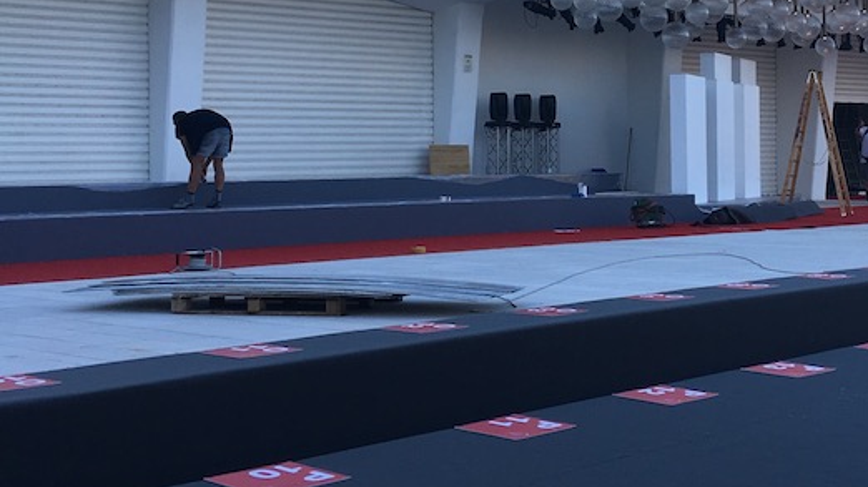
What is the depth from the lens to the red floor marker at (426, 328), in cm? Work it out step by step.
Edges: (383, 329), (459, 328)
True size parallel to the image plane ≈ 36.5 cm
Size in pixels = √((459 − 383)² + (329 − 328)²) = 76 px
Focal length ≈ 1420 px
Depth = focal length × true size / size in pixels = 1420 × 36.5 / 76 = 682.0 cm
